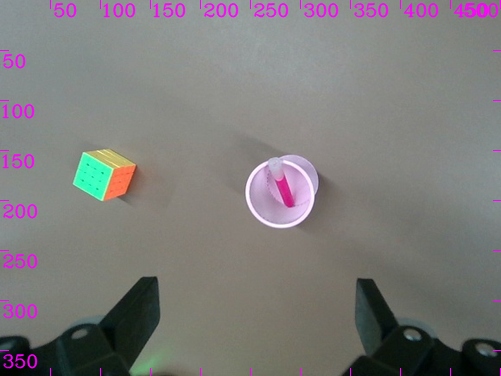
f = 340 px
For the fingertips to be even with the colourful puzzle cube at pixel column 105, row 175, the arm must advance 36.3 centimeters.
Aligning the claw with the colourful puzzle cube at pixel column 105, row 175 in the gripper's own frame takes 26.4 centimeters left and 2.6 centimeters up.
